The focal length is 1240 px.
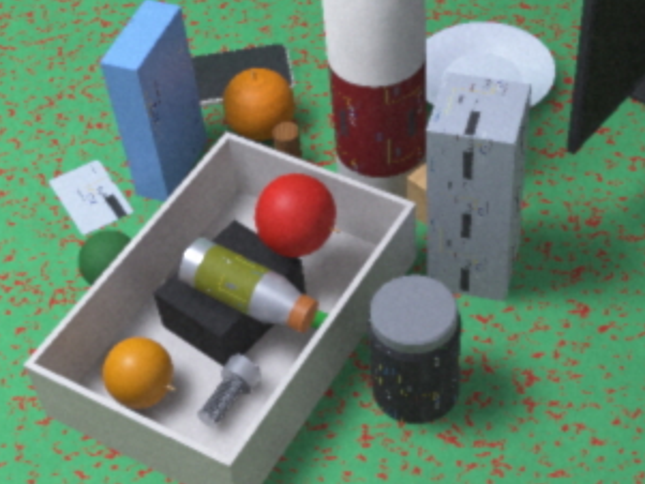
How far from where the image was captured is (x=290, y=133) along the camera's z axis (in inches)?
47.51

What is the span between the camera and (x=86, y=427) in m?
1.035

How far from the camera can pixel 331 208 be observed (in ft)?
3.493

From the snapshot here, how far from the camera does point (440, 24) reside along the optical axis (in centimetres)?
136.5

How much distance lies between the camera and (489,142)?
3.166 ft

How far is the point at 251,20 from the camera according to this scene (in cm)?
139.2

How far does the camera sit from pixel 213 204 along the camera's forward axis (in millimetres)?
1185

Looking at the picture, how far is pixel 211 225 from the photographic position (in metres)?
1.191

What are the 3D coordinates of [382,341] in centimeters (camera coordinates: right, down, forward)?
(4.7, 7.7, 96.3)

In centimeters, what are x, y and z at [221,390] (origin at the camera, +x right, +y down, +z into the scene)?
(-8.4, 12.4, 103.7)

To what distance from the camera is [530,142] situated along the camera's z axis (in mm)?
1238
